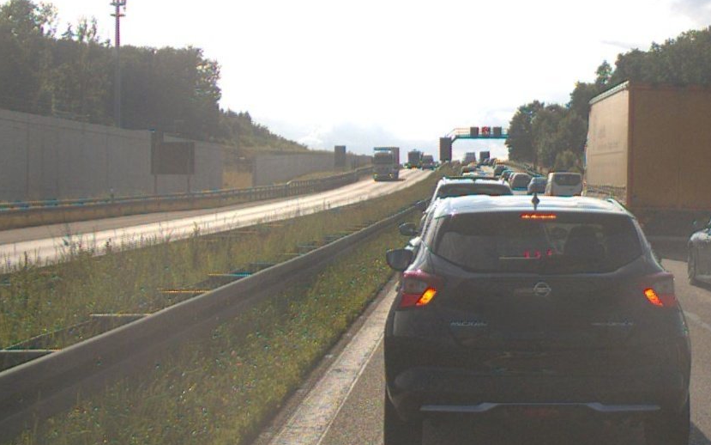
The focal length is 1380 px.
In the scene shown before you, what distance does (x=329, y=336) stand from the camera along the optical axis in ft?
43.9

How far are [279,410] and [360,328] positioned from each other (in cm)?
569

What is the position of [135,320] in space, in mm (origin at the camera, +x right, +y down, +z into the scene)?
(-1379, 588, 9090)

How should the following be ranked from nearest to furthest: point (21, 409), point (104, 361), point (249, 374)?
point (21, 409) < point (104, 361) < point (249, 374)

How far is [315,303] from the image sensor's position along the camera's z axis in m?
14.8

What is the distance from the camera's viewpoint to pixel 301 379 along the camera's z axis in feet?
35.7

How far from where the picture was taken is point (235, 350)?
34.7 feet

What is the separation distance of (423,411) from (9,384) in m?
2.10

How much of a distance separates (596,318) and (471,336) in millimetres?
695

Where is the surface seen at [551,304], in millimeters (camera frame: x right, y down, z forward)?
(1054, 421, 7405)

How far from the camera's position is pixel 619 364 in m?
7.39

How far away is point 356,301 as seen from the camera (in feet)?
57.2

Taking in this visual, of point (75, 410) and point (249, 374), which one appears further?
point (249, 374)

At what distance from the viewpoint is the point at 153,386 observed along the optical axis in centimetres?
853

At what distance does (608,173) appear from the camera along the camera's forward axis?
37627mm

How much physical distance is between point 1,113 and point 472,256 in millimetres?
71371

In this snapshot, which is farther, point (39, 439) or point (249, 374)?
point (249, 374)

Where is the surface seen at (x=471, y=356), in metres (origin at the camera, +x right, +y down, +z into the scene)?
(0.63, 0.70, 7.58)

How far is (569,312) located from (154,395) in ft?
9.02

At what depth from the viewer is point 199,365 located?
9.55 metres

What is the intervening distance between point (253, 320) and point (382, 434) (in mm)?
3796

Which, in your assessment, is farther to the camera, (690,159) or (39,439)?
(690,159)

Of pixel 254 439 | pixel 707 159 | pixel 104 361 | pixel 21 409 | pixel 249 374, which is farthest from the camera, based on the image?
pixel 707 159
